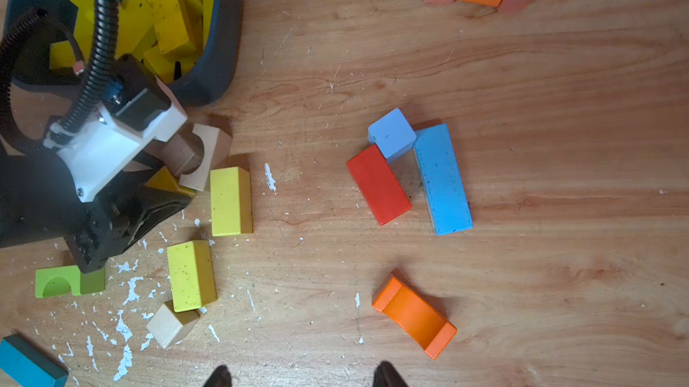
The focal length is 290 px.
Prompt: Quick one: depth of the short yellow block at column 228, row 179, in mm? Tell me briefly.
Response: It's 276 mm away.

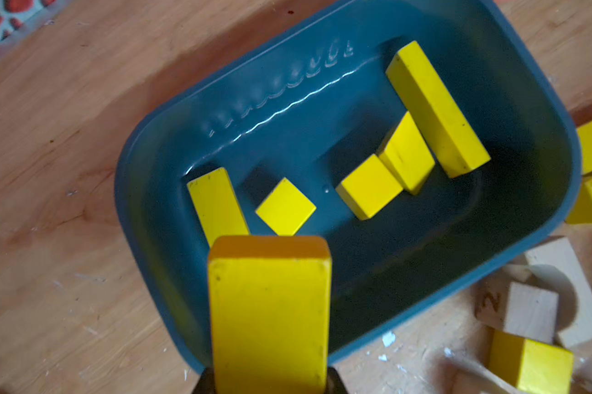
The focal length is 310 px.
Prompt: Quick one: depth of the blue tray at column 296, row 111, in mm? Tell me briefly.
Response: It's 239 mm away.

